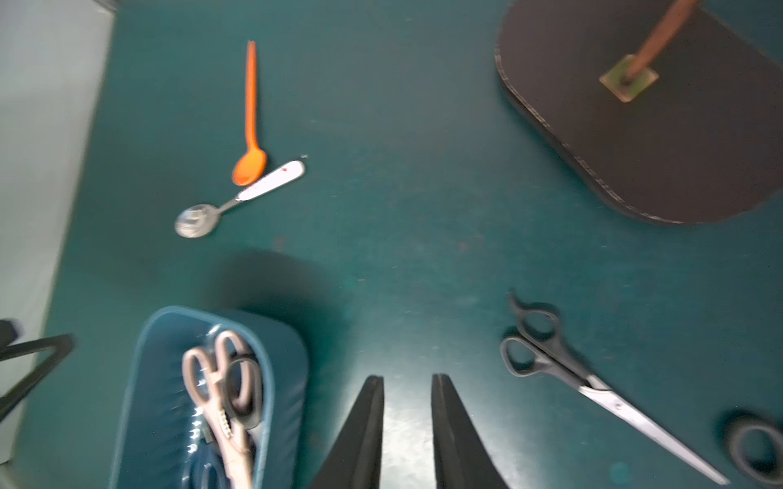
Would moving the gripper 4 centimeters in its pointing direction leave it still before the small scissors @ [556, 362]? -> yes
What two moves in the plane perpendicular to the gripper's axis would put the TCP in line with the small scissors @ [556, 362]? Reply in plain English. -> To center the small scissors @ [556, 362] on the tool axis, the gripper moves 0.123 meters to the right and 0.082 meters down.
